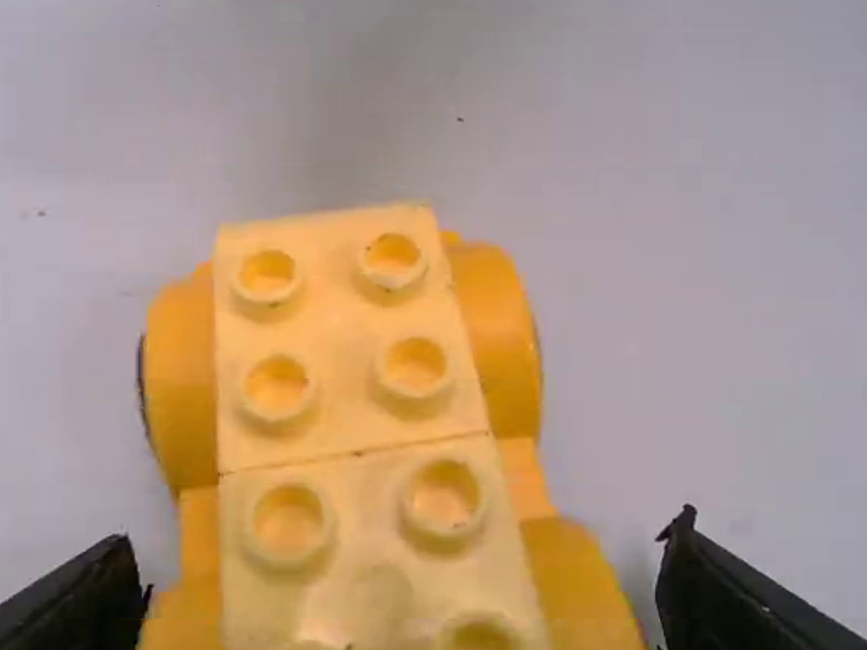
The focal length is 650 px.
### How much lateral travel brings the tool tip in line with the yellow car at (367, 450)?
From here, 0.4 cm to the left.

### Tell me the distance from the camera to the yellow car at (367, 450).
Close to 7.2 cm.

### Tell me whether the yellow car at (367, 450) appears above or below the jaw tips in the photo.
In the photo, the yellow car at (367, 450) is above the jaw tips.

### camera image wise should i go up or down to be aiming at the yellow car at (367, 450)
Looks like up.

